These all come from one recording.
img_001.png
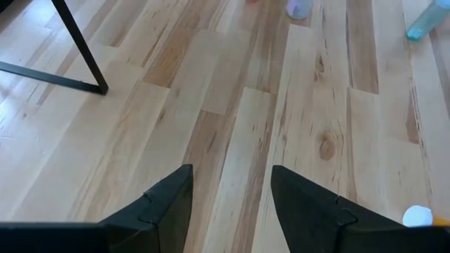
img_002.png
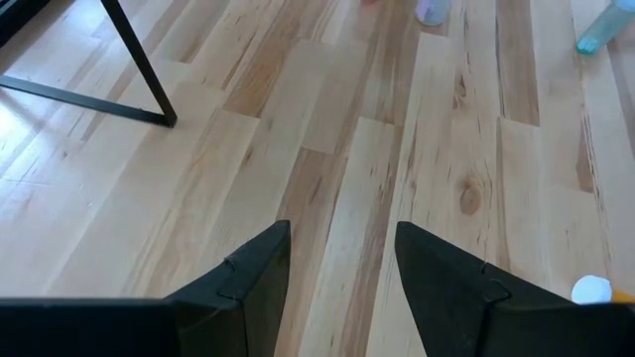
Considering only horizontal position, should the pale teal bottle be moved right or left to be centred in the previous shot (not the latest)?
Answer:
left
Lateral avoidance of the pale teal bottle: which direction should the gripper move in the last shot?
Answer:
left
